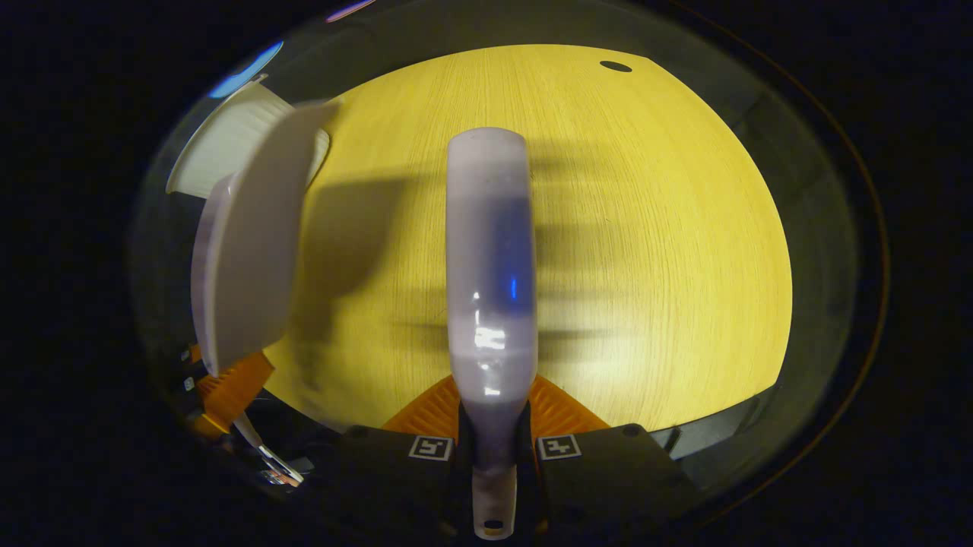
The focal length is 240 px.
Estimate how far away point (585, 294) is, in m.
0.20
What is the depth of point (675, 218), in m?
0.18
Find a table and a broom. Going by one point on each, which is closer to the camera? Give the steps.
Table: at (646, 251), depth: about 18.8 cm
Broom: at (490, 266), depth: about 9.8 cm
Depths: 9.8 < 18.8
Closer: broom
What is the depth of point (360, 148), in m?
0.28
